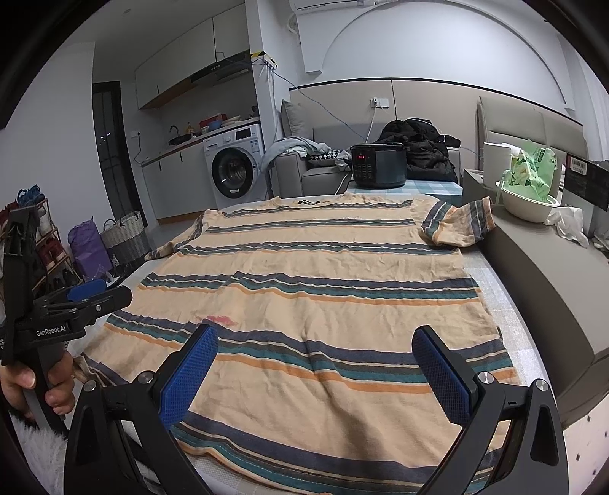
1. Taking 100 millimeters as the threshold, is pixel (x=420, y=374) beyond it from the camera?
yes
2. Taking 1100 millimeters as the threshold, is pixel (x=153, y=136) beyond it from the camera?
yes
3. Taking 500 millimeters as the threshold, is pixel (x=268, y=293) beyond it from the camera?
no
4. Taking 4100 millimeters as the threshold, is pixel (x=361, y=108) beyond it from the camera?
no
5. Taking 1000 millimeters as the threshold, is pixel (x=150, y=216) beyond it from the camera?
yes
